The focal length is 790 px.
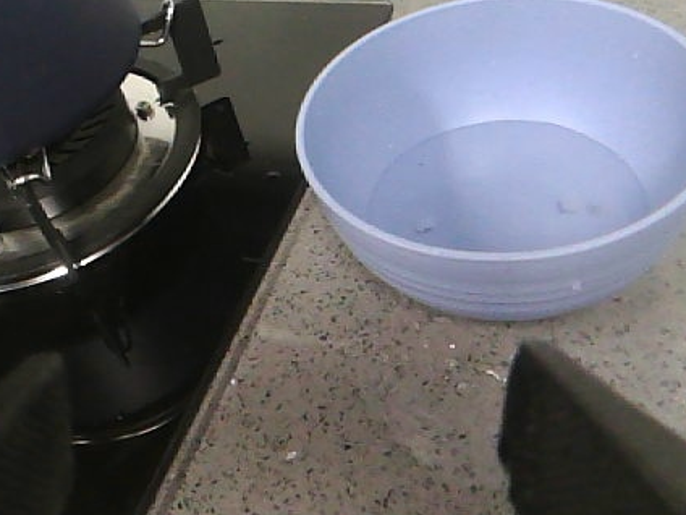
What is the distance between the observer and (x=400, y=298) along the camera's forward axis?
32.9 centimetres

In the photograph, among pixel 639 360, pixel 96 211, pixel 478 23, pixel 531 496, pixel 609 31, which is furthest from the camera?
pixel 96 211

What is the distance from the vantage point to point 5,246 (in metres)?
0.366

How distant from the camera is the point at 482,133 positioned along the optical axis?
0.359m

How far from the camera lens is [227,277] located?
34.7 cm

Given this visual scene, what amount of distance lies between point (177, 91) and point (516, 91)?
18.2 cm

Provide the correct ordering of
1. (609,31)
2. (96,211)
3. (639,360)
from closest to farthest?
(639,360) → (609,31) → (96,211)

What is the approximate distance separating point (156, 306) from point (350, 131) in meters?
0.113

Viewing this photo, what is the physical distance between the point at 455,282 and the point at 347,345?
76mm

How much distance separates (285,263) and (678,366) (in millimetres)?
158

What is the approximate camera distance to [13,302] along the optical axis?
35.5 cm

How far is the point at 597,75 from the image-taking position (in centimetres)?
32.9

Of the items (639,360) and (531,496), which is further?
(639,360)

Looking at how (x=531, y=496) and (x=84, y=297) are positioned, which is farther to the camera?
(x=84, y=297)

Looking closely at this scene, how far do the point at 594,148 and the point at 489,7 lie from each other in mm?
74

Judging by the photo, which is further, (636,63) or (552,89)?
(552,89)

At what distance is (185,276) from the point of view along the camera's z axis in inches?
13.81

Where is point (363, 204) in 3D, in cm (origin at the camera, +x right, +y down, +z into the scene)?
(0.9, -2.2, 33.5)

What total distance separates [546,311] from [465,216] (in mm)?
79

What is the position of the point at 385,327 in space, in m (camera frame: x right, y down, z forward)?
(0.017, 0.028, 0.320)

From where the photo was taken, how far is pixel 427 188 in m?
0.349

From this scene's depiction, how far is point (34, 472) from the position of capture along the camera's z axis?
0.325ft

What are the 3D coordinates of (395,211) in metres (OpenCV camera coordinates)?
(0.023, -0.020, 0.341)
